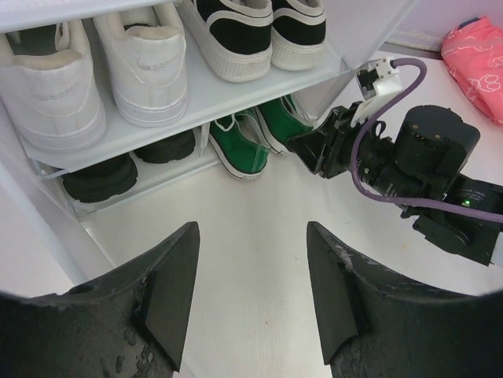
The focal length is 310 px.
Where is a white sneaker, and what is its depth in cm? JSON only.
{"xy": [144, 38], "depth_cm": 22.5}
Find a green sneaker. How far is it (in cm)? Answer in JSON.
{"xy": [240, 145], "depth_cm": 46.0}
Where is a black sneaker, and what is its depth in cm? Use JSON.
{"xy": [111, 177], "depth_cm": 37.4}
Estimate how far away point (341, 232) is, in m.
0.51
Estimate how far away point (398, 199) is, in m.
0.33
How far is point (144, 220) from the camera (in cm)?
43.5
